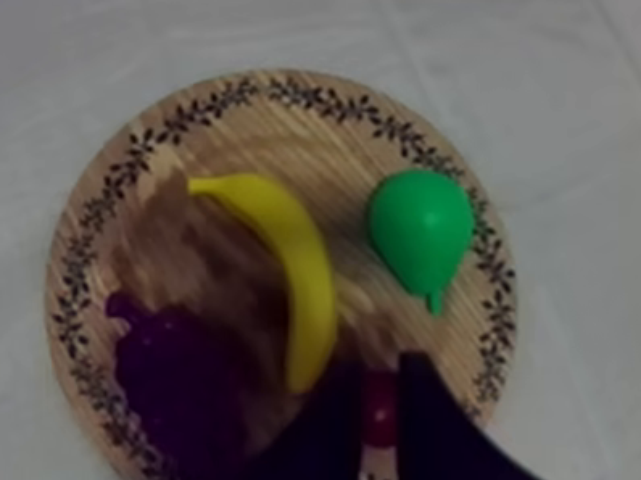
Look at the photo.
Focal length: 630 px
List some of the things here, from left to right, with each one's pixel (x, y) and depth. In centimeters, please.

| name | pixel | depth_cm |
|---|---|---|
| yellow toy banana | [276, 215] | 36.4 |
| green toy pear | [421, 223] | 36.2 |

